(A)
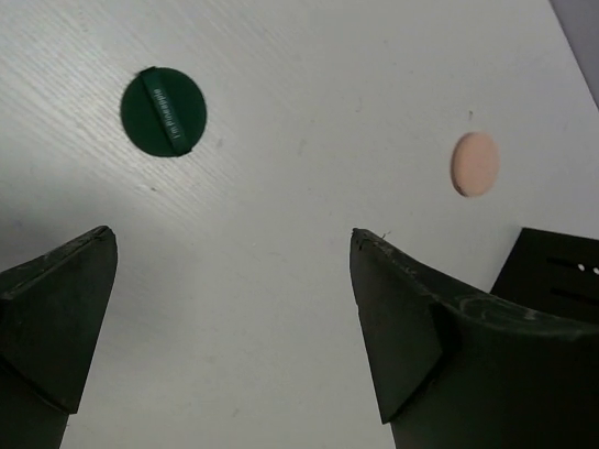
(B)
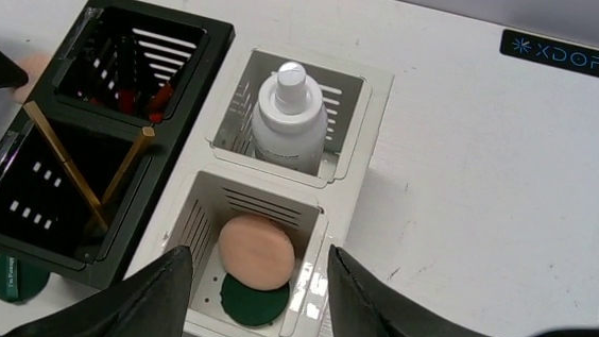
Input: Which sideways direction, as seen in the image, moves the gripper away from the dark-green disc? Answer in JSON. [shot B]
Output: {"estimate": "right"}
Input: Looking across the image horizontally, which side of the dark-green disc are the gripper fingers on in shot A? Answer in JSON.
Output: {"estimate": "right"}
